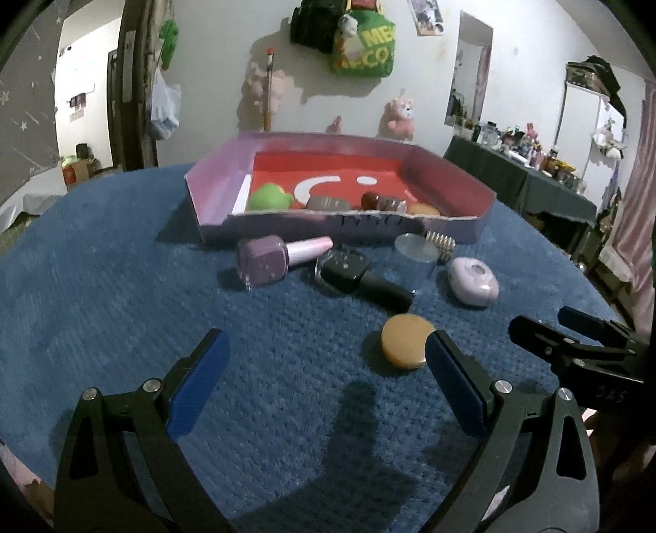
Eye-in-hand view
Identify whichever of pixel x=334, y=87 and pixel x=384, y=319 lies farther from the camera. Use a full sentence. Comparing how far pixel x=334, y=87 and pixel x=384, y=319 are from the camera, the farther is pixel x=334, y=87.
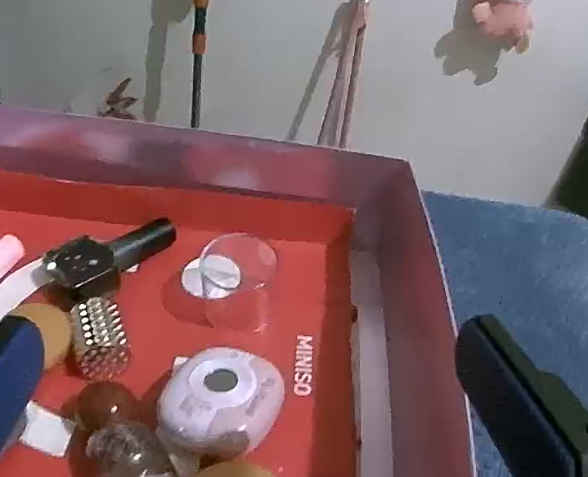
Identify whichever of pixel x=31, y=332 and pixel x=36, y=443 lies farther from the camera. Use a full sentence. Comparing how far pixel x=31, y=332 and pixel x=36, y=443 are from the camera, the farther is pixel x=36, y=443.
